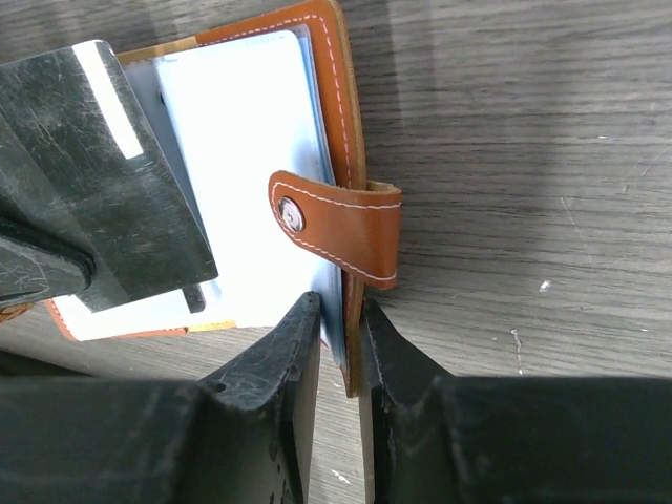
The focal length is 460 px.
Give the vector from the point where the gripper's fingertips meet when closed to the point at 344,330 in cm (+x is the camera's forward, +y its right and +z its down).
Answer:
(-1.4, 0.2, 0.6)

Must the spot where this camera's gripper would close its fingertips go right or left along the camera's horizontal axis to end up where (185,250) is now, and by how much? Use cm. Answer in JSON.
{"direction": "left", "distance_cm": 5.3}

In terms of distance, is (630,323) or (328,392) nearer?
(630,323)

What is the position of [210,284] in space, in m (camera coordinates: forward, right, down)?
(0.166, -0.045, 0.012)

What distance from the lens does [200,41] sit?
5.37 inches

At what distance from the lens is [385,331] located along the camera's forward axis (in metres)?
0.107

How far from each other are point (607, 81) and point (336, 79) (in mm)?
60

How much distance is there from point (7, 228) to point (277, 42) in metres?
0.102

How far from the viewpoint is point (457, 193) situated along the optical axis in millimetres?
123

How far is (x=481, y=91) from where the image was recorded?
10.9 centimetres

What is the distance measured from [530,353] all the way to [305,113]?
95 millimetres

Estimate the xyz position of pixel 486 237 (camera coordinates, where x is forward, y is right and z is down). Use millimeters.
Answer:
(125, 42, -4)

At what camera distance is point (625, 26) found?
91 mm

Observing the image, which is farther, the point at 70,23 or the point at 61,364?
the point at 61,364

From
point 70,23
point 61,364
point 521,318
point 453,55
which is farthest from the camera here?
point 61,364

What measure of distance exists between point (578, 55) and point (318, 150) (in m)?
0.064

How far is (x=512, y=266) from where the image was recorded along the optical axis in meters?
0.125

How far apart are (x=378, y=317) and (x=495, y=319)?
4.0 centimetres

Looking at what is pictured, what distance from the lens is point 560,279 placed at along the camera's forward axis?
12.1 cm

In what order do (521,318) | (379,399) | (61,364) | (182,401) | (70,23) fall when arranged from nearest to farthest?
(182,401), (379,399), (521,318), (70,23), (61,364)

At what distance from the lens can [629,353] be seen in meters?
0.121

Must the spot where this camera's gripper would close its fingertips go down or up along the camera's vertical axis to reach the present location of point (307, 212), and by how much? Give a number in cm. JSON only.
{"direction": "up", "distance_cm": 2.7}

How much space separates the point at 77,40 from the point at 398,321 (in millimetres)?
149

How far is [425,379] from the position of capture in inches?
3.10

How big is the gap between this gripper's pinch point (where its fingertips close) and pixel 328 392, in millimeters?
53

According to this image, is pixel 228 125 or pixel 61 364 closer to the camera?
pixel 228 125

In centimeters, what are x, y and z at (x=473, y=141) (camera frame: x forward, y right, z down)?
(11.5, 3.5, -2.8)
